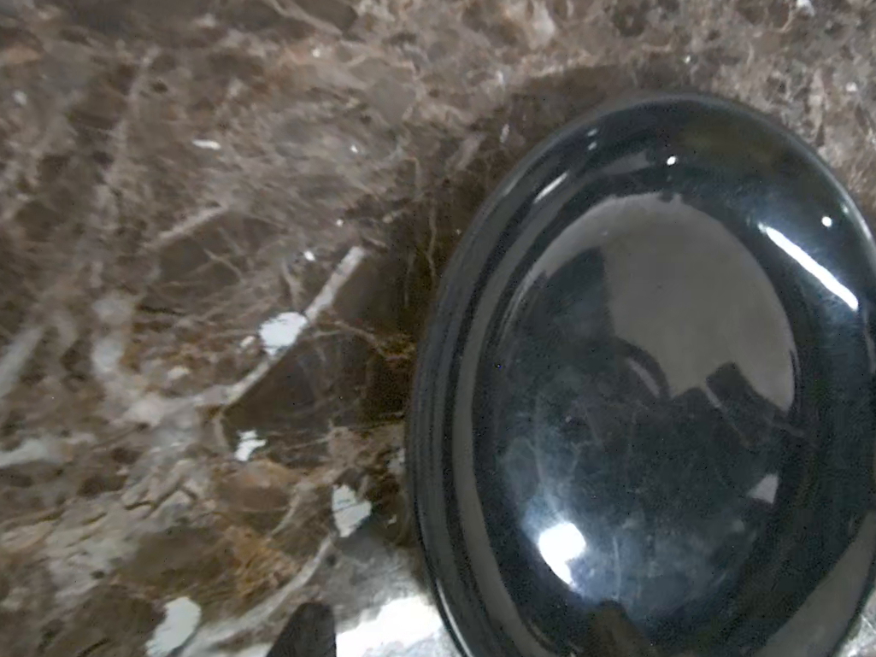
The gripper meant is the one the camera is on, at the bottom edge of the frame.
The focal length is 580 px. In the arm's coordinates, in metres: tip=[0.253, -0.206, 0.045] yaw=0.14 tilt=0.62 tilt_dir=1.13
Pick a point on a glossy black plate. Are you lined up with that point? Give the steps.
Glossy black plate: pixel (655, 401)
Going straight down, the gripper lands at: (391, 558)
Gap right in the picture ≈ 0.068 m
Gap up in the picture ≈ 0.031 m
Picture right, in the arm's axes = (cos(yaw), sin(yaw)) = (cos(0.14), sin(0.14)) = (0.990, 0.140)
Picture up, in the arm's axes = (-sin(yaw), cos(yaw)) = (-0.140, 0.990)
Move = gap right * picture right + gap up * picture up = 0.068 * (0.990, 0.140) + 0.031 * (-0.140, 0.990) = (0.063, 0.040) m
Goal = tip + move = (0.253, -0.206) + (0.063, 0.040) = (0.316, -0.166) m
Distance to move = sqrt(0.063^2 + 0.040^2) = 0.075 m
Lined up (within 0.02 m)? 0.075 >= 0.02, so no
